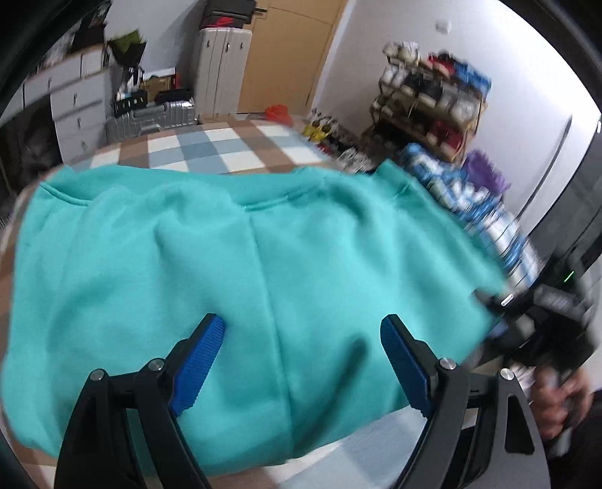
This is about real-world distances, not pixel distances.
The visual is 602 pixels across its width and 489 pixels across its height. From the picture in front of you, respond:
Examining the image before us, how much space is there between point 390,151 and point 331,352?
1325mm

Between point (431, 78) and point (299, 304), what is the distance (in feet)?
4.22

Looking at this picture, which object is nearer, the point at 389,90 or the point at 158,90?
the point at 158,90

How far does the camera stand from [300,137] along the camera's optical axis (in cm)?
48.6

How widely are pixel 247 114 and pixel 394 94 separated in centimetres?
109.5

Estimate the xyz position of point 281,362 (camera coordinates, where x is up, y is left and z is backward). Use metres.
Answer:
(-0.056, 0.011, -0.112)

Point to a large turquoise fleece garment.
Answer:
[241, 256]

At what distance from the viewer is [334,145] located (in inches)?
52.29

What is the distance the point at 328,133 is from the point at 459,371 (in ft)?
5.10

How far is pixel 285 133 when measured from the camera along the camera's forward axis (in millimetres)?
485

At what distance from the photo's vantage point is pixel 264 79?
134.8 cm

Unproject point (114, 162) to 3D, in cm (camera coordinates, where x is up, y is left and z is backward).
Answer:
(16.5, 33.3, -28.4)

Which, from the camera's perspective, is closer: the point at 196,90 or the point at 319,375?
the point at 319,375

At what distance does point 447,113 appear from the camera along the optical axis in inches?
30.99

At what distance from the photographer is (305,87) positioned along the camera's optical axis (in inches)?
60.93

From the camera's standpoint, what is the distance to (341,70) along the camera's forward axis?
1363 millimetres

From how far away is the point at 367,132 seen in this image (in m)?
1.26

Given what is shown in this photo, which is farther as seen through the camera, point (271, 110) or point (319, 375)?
point (271, 110)
